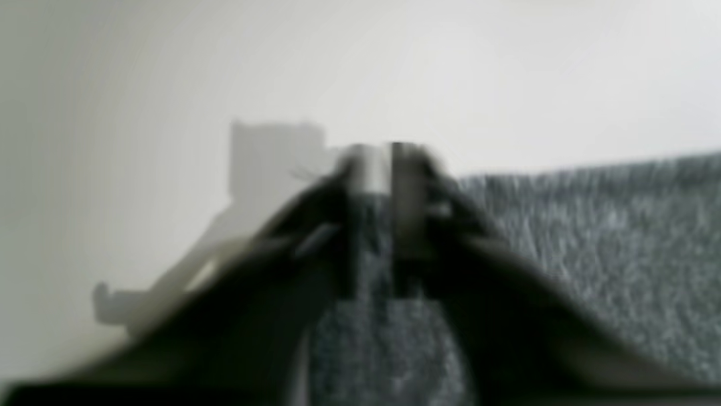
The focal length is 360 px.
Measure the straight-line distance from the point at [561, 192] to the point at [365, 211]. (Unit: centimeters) 8.0 cm
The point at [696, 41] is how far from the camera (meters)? 0.146 m
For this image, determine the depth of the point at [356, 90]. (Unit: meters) 0.162 m
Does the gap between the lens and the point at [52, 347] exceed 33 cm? nope
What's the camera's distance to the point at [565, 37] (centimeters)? 15.4 cm
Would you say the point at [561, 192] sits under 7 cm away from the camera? nope
